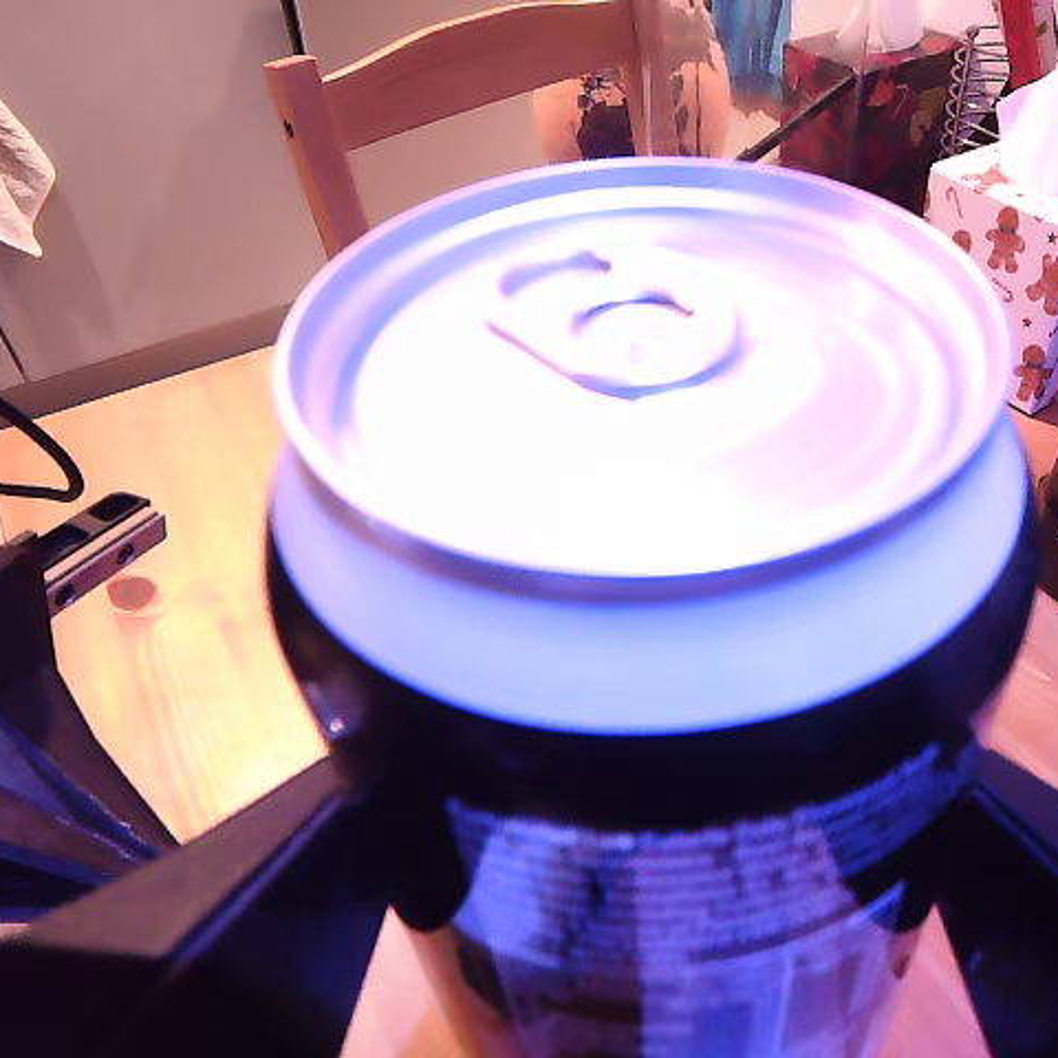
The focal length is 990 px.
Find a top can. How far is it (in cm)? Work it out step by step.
Position in the image: (638, 364)
Edges: (278, 368), (1008, 368)
Size in pixels = 1008 − 278 = 730 px
Physical size ≈ 5.1 cm
Distance = focal length × physical size ÷ size in pixels = 990 × 5.1 ÷ 730 = 6.9 cm
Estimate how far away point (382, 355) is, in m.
0.075
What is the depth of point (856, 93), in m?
0.753
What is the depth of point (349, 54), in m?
1.710
